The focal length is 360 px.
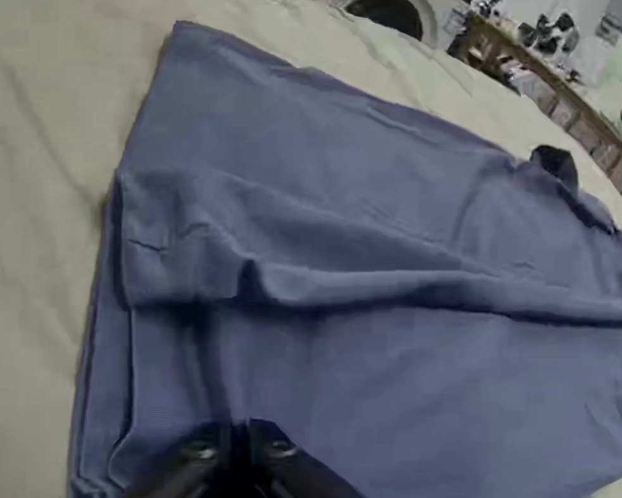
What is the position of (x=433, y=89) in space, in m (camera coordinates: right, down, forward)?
(0.169, -0.207, 0.439)

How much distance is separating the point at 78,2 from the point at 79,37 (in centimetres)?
10.6

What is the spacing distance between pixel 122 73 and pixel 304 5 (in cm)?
50.3

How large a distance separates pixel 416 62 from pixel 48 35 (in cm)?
52.0

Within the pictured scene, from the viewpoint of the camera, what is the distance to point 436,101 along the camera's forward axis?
15.74 inches

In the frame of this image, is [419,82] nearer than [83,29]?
No

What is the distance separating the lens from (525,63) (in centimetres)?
138.1

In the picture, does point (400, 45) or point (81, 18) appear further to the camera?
point (400, 45)

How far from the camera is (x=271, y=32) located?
0.337 meters

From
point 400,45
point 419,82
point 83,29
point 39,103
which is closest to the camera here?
point 39,103

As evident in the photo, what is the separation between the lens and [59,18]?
8.12 inches

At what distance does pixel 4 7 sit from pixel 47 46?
13.0cm

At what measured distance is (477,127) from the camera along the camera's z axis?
40.8cm

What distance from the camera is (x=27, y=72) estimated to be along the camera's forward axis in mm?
149

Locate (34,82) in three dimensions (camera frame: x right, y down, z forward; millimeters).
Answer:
(-146, -96, 145)

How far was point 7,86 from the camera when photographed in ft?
0.442

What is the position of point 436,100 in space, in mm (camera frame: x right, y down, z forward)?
(158, -178, 405)

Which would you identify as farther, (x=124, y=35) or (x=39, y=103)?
(x=124, y=35)

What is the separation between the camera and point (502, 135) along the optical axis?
45.3cm

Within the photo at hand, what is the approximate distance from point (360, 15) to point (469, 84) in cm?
84.1

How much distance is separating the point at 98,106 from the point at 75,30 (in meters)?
0.120

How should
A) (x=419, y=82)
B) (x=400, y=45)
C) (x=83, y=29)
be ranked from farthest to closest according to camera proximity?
(x=400, y=45) → (x=419, y=82) → (x=83, y=29)

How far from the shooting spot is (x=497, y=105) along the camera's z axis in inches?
24.12
